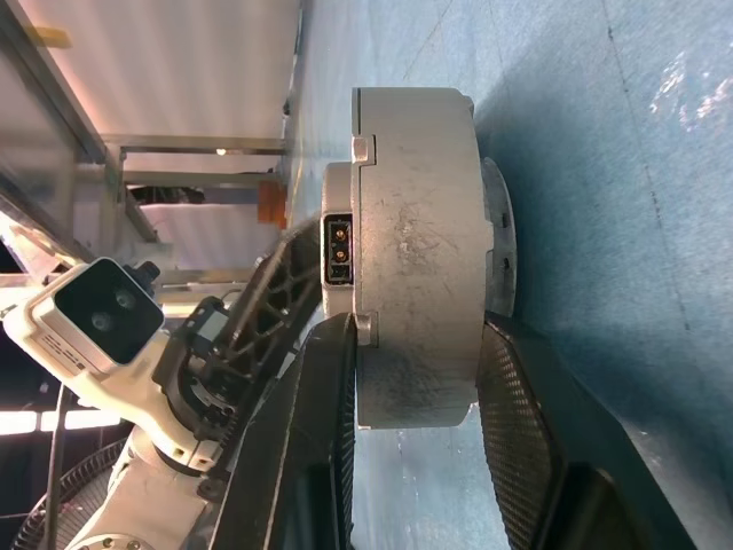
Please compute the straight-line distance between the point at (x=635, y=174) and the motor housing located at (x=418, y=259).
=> Approximately 4.3 centimeters
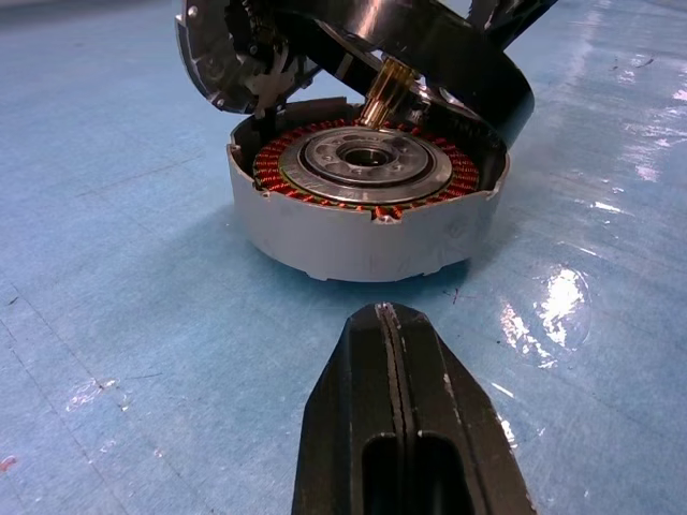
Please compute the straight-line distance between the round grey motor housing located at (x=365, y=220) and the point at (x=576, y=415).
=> Approximately 7.3 centimeters
